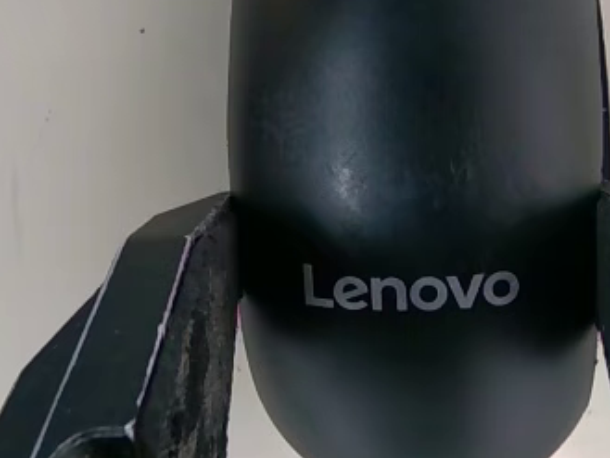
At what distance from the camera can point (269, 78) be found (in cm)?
9.4

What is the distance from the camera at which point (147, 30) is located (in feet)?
0.433

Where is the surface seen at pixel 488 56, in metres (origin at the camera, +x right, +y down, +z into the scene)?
(0.022, -0.021, 0.086)

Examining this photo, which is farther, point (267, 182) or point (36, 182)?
point (36, 182)

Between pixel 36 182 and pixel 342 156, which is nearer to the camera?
pixel 342 156

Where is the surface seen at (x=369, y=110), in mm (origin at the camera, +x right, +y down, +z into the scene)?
(8, -14, 86)

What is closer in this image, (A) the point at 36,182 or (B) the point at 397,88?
(B) the point at 397,88

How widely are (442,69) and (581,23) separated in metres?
0.023

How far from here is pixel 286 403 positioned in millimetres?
98

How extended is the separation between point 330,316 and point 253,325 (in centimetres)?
1.5

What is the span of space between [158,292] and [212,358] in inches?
0.56

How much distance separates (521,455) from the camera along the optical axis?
0.093 meters

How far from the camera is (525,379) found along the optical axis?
8.9 cm

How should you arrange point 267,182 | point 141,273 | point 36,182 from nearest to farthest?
point 141,273, point 267,182, point 36,182

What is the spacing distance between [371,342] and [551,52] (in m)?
0.042

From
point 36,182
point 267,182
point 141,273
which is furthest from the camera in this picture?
point 36,182

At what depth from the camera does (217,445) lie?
83mm

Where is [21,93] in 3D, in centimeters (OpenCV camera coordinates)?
(-5.3, -2.6, 13.7)

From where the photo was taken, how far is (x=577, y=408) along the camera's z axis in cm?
9.8

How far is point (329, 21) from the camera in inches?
3.52

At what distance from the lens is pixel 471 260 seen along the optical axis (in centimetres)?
8.4

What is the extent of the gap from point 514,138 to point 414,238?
0.056 feet

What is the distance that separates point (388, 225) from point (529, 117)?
0.071 feet
